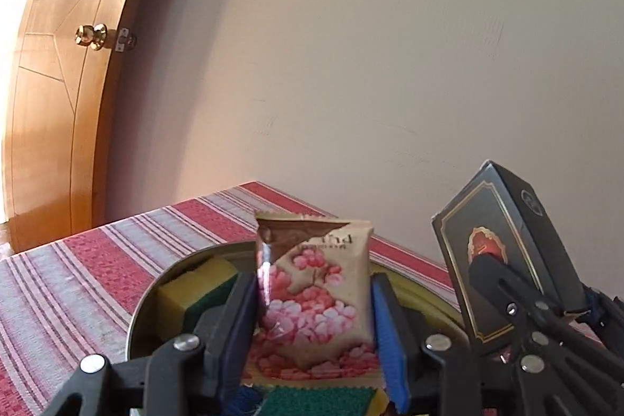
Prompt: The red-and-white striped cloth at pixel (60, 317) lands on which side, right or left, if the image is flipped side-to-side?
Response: right

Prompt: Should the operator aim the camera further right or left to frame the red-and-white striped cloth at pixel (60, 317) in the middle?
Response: left

